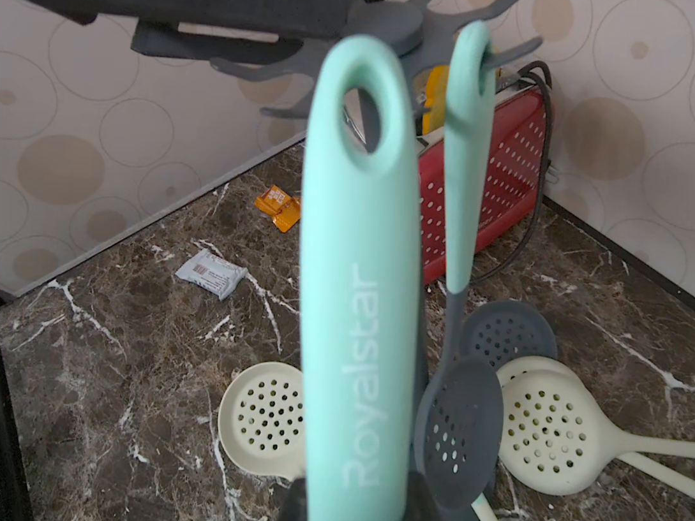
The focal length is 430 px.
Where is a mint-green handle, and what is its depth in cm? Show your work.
Pixel: (361, 190)
Edge pixels: (300, 314), (417, 314)
Apparent span = 417 - 300 = 117 px
Actual span: about 2.0 cm
Depth = focal length * actual span / apparent span = 430 * 2.0 / 117 = 7.4 cm
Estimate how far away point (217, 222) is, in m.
0.65
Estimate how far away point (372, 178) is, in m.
0.07
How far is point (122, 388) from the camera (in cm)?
50.9
